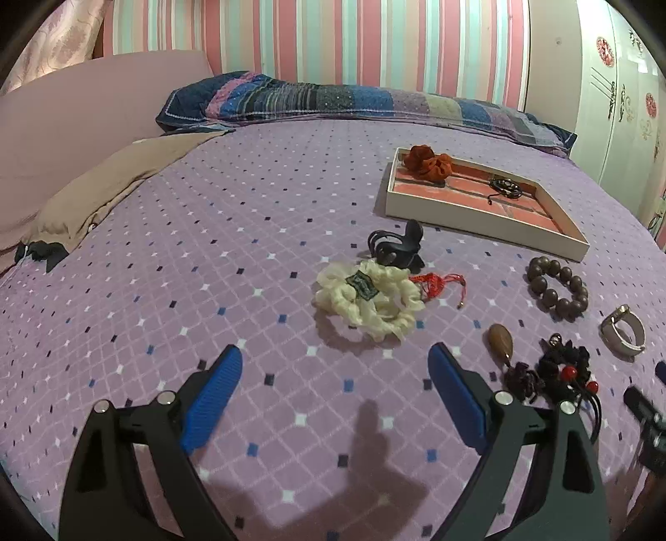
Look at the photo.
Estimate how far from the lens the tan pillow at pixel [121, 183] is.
442 mm
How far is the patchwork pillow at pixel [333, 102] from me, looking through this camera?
906 mm
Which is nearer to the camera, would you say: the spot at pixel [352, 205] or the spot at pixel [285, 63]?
The spot at pixel [352, 205]
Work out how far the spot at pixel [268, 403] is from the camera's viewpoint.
145 mm
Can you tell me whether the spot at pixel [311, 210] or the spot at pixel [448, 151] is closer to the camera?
The spot at pixel [311, 210]
